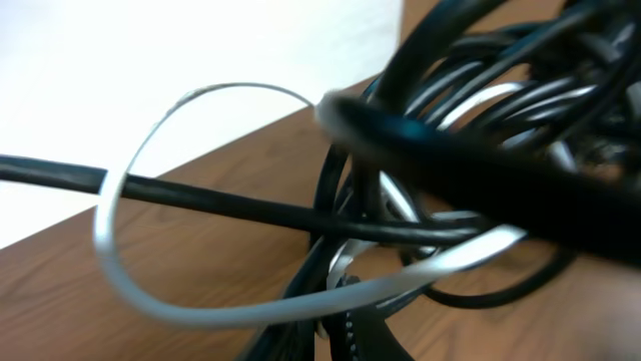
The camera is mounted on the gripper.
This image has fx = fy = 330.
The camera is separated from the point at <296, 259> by 47.4cm.
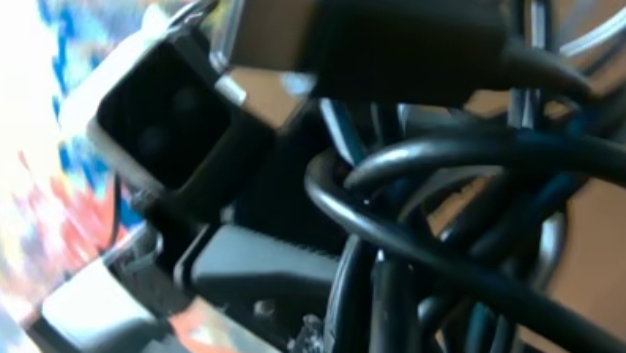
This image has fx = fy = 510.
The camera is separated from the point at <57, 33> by 96.8cm.
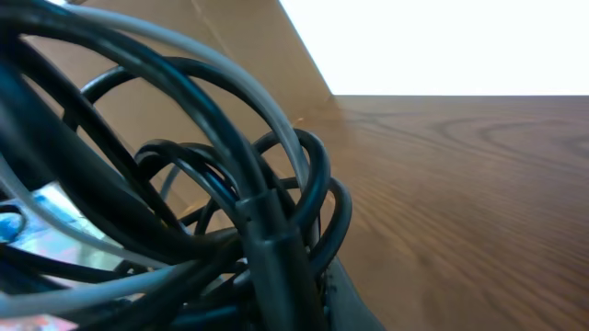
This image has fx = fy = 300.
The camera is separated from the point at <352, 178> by 58.7cm.
